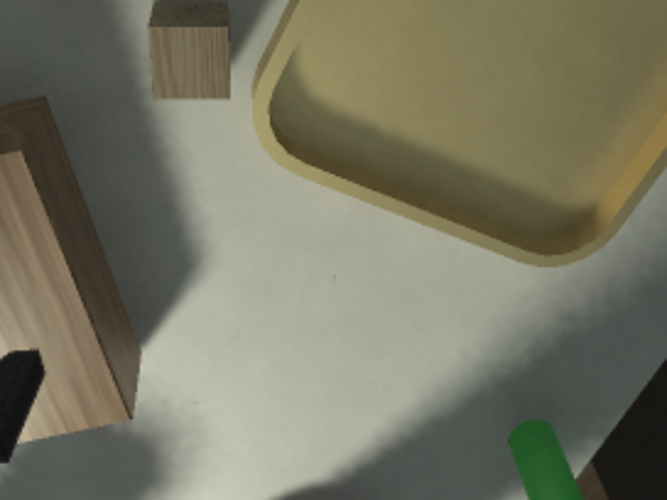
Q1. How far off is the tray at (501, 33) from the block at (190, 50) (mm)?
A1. 118 millimetres

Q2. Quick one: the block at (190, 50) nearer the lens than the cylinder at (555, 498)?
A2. Yes

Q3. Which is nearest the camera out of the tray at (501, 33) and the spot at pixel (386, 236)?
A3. The tray at (501, 33)

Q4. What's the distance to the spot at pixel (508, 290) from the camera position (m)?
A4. 0.406 metres

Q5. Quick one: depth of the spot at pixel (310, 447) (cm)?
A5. 44.9 centimetres

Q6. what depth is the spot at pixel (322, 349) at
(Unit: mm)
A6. 415 millimetres

